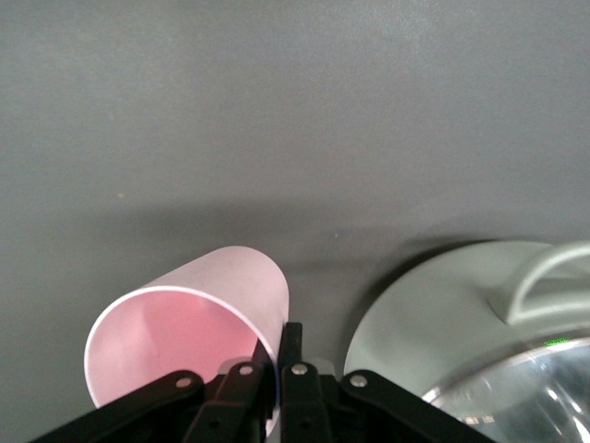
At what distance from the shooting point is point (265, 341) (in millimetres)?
130

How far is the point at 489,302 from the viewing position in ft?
0.655

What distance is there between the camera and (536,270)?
0.570ft

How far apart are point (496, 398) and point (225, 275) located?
0.468ft

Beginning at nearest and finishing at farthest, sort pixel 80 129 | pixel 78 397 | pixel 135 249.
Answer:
1. pixel 80 129
2. pixel 135 249
3. pixel 78 397

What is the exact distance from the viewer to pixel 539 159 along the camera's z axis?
10.60 inches

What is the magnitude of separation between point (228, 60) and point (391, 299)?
21.2cm

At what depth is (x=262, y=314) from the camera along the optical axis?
0.451 feet

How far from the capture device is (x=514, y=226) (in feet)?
0.937

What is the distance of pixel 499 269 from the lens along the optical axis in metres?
0.220

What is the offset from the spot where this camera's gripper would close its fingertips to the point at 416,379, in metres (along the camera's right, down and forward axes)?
(0.076, 0.026, 0.031)

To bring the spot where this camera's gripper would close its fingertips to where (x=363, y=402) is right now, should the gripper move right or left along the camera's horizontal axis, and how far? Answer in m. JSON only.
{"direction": "right", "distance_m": 0.030}

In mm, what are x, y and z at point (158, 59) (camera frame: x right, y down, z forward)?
(-102, -119, 259)

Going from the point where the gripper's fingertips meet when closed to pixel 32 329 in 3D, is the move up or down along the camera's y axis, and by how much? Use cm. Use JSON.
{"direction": "down", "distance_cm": 3.9}

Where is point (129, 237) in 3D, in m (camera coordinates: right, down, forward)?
(-0.141, 0.012, 0.299)

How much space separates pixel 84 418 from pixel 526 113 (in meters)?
0.311

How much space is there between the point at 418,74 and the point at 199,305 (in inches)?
8.56

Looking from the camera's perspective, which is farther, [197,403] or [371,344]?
[371,344]

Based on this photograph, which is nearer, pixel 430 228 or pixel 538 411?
pixel 538 411

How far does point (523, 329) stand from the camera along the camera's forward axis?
0.579 feet

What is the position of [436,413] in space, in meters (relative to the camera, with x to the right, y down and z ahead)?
(0.038, 0.052, 0.096)

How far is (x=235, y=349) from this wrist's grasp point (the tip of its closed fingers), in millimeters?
46

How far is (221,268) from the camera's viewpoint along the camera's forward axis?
156 millimetres

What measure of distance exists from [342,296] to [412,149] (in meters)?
0.134

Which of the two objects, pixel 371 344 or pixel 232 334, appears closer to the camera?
pixel 232 334

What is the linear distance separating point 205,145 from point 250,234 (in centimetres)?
7.9

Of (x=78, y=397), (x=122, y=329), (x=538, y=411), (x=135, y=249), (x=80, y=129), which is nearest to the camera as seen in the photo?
(x=122, y=329)
